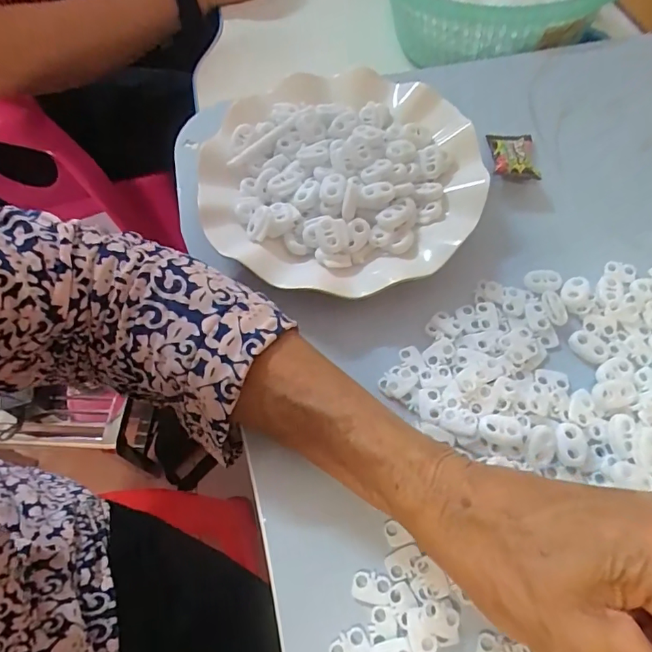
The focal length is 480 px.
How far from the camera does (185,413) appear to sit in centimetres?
24.9

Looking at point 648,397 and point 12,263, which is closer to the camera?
point 12,263

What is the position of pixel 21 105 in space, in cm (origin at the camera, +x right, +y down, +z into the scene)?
(-36.3, -26.2, 56.9)

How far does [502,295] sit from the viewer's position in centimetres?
29.0

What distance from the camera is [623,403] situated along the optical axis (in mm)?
255

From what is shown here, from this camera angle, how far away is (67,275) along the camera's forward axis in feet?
0.757

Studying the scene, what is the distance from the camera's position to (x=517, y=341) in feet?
0.903

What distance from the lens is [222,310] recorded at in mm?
236

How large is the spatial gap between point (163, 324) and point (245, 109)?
191 mm

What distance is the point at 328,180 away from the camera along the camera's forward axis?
0.302 meters

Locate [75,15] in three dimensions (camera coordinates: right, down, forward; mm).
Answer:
(-291, -361, 554)

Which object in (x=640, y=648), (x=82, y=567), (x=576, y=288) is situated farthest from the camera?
(x=82, y=567)

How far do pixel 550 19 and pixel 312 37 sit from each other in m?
0.348

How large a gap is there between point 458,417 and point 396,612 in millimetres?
98

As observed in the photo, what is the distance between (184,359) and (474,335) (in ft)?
0.536

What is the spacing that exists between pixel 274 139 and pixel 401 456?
239 mm

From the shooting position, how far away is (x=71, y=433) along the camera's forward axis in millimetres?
820

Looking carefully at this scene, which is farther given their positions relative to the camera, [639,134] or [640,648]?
[639,134]

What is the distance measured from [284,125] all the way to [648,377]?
0.908ft

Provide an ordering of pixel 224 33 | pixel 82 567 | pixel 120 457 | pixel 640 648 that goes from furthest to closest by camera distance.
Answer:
pixel 120 457 → pixel 224 33 → pixel 82 567 → pixel 640 648

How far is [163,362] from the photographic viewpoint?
0.775ft

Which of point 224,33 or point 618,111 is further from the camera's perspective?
point 224,33

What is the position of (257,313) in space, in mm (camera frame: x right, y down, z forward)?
(-34, -6, 238)
